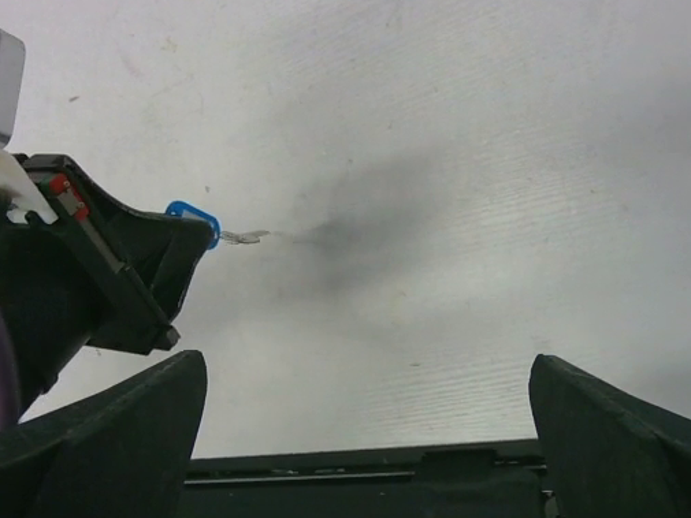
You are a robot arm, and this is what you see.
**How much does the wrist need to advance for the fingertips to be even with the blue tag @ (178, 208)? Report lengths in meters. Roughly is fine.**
0.16 meters.

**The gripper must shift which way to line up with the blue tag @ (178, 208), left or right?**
Left.

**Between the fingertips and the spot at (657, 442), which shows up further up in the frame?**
The fingertips.

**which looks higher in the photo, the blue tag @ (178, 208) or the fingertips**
The blue tag @ (178, 208).

